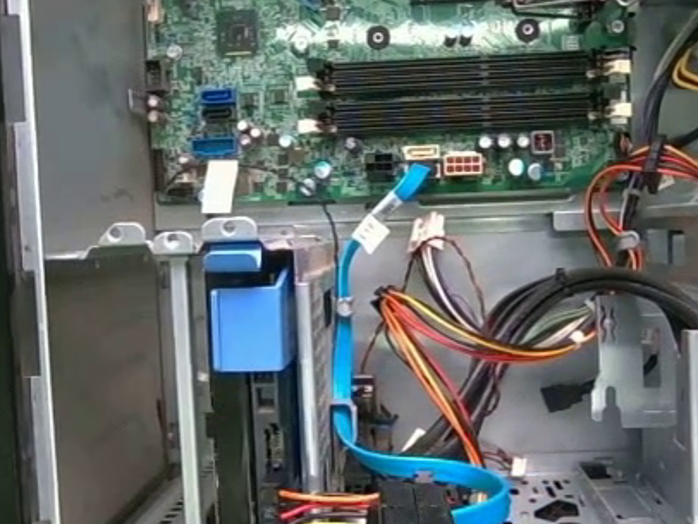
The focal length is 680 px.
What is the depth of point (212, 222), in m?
0.208
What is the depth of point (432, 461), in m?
0.234
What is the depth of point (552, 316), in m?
0.337
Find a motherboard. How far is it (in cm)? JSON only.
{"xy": [377, 0], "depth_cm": 34.4}
